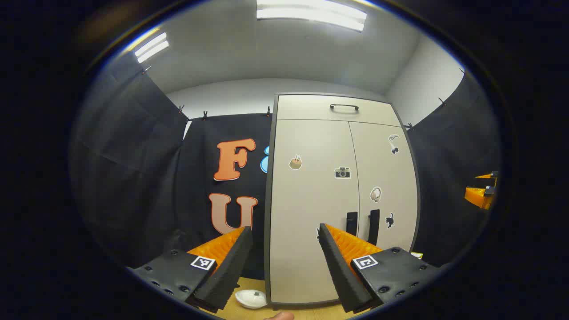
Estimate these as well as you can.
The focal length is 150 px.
<question>In this picture, how far from the camera is point x=333, y=183? Answer in a sentence.</question>
<answer>Point x=333, y=183 sits about 38.3 centimeters away.</answer>
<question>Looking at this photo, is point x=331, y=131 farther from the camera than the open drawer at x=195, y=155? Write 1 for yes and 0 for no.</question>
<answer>I can't spot any open drawer.</answer>
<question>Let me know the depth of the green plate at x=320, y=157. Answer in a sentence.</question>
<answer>This image doesn't seem to have a green plate in it.</answer>
<question>For this image, determine the depth of point x=301, y=251. Tell me briefly.</question>
<answer>About 32.0 centimeters from the camera.</answer>
<question>Which object lies further away from the lens, the shoe cabinet at x=311, y=200 or point x=225, y=109? Answer in a sentence.</question>
<answer>That's point x=225, y=109.</answer>
